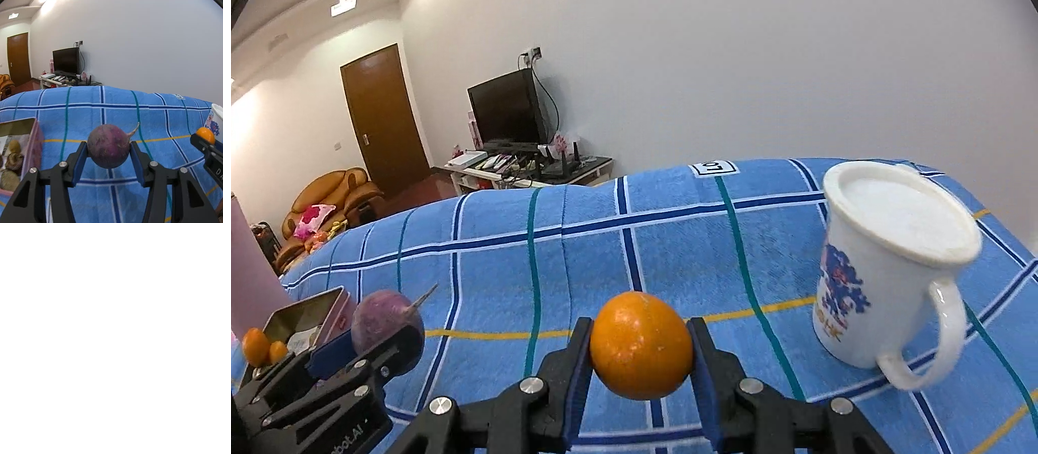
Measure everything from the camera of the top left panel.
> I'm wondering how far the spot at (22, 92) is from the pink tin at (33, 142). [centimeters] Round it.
~342 centimeters.
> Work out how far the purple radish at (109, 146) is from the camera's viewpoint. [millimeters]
~97 millimeters.
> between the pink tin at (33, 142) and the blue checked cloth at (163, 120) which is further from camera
The blue checked cloth.
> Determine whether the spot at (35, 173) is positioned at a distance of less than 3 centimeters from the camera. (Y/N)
N.
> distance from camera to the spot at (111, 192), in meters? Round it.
~0.11 meters.
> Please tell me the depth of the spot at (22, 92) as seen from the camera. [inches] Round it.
~90 inches.
